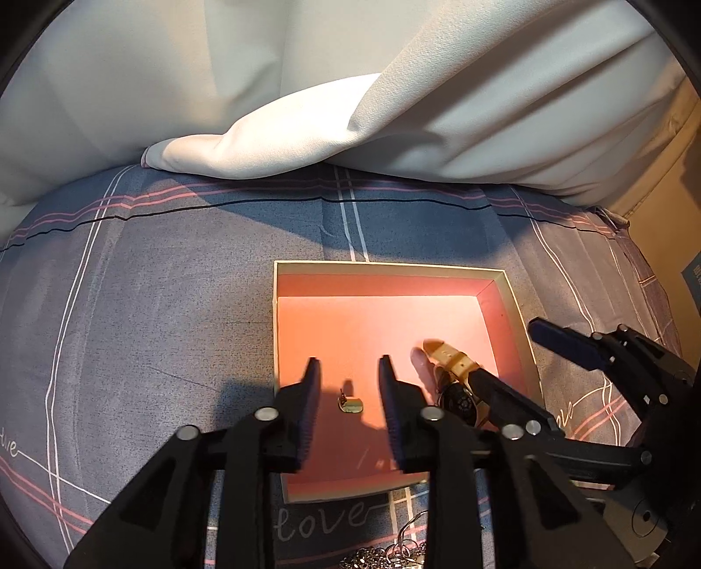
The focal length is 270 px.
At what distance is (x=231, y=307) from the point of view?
0.200 metres

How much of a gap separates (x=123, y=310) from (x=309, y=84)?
262 mm

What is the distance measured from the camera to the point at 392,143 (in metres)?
0.223

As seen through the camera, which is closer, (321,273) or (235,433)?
(235,433)

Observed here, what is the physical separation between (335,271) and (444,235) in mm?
158

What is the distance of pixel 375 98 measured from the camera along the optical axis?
0.119m

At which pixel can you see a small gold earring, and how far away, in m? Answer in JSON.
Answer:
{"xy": [350, 404], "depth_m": 0.187}

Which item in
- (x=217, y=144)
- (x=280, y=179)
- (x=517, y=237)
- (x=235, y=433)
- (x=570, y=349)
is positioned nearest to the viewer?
(x=235, y=433)

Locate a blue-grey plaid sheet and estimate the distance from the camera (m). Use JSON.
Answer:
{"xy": [153, 307], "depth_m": 0.185}

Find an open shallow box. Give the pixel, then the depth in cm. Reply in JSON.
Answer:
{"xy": [394, 268], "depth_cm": 19.8}

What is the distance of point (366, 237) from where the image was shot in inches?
10.41

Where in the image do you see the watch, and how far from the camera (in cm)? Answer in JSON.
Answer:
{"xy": [456, 385], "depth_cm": 16.0}

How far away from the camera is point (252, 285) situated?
213 mm

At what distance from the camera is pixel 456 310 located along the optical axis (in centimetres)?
24.6

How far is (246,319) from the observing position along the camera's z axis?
19.8 cm

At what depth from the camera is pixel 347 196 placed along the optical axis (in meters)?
0.286

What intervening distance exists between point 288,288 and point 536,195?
47.9cm

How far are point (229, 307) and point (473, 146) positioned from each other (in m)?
0.265

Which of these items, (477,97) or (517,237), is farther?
(517,237)

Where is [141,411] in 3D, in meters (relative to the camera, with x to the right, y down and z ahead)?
(-0.156, 0.088, 0.142)

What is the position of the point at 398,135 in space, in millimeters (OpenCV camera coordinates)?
(42, -139, 203)
